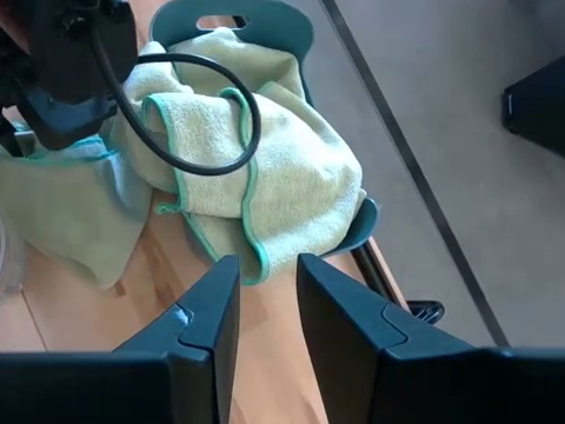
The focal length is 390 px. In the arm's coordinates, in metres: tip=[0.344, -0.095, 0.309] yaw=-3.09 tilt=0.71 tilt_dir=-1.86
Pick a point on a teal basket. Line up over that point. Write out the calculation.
Teal basket: pixel (266, 25)
Going straight down, the gripper lands at: (165, 315)
Gap right in the picture ~ 0.082 m
Gap up in the picture ~ 0.309 m
Picture right, in the arm's axes = (cos(yaw), sin(yaw)) = (cos(-3.09), sin(-3.09)) = (-0.999, -0.052)
Picture up, in the arm's axes = (-sin(yaw), cos(yaw)) = (0.052, -0.999)
Move = gap right * picture right + gap up * picture up = 0.082 * (-0.999, -0.052) + 0.309 * (0.052, -0.999) = (-0.066, -0.313) m
Goal = tip + move = (0.344, -0.095) + (-0.066, -0.313) = (0.278, -0.408) m
Length of the move = sqrt((-0.066)**2 + (-0.313)**2) = 0.320 m
Lined up before moving (within 0.02 m)? 0.320 >= 0.02, so no
